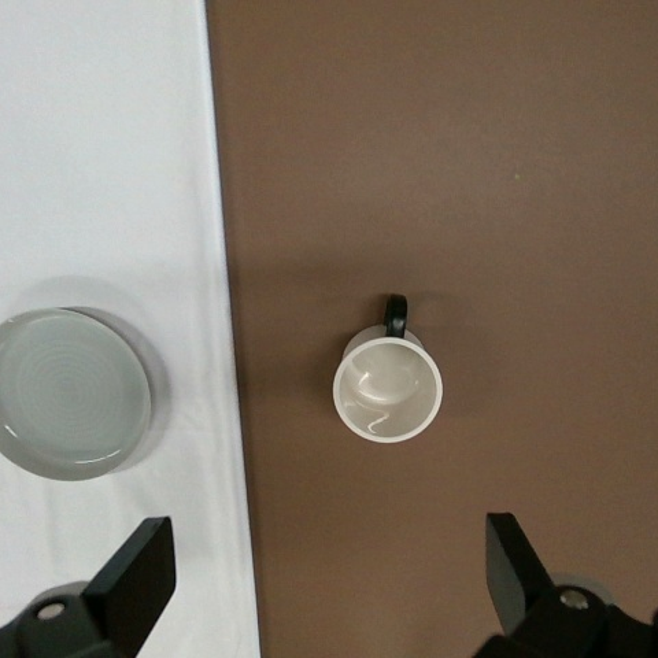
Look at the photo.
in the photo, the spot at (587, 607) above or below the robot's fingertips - below
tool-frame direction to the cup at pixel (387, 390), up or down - down
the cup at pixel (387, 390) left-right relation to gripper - right
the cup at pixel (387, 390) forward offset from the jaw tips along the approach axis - 37.9 cm
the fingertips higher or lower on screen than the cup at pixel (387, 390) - lower
